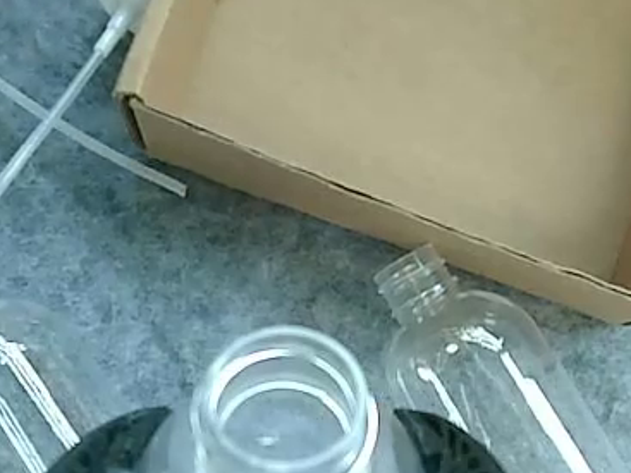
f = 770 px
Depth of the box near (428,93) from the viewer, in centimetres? 23.7 cm
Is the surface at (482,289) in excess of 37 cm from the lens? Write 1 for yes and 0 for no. 0
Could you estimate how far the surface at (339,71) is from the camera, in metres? 0.236 m
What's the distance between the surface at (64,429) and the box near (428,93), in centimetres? 14.3 cm
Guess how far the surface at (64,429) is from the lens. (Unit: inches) 8.2 in
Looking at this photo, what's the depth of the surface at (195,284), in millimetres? 220 mm
